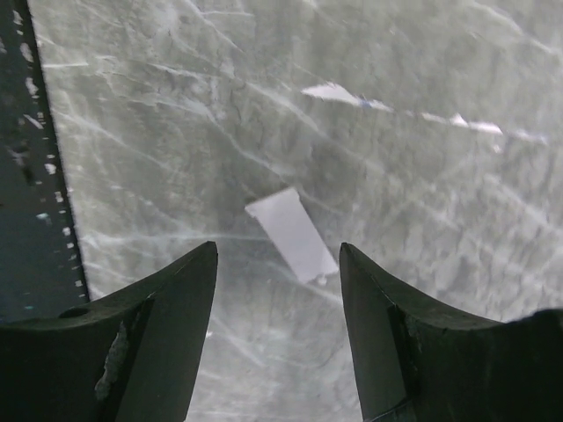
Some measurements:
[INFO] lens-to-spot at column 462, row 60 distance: 5 inches.
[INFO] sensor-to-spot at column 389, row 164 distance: 6 inches.
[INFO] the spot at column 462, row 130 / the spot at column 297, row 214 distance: 3 inches.
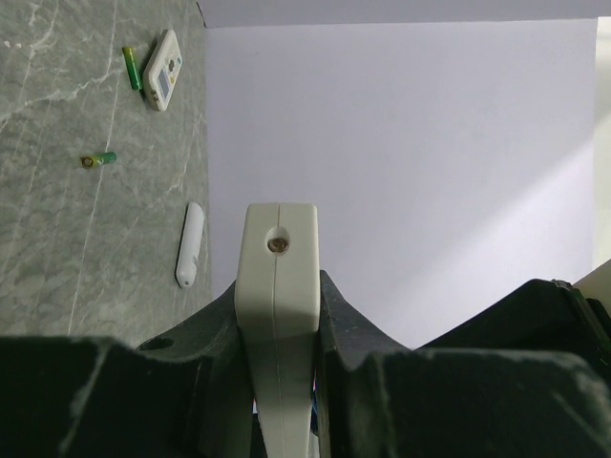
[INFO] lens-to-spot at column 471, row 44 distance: 33 inches.
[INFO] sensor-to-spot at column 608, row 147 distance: 34 inches.
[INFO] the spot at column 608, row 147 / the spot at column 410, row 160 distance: 19 inches.
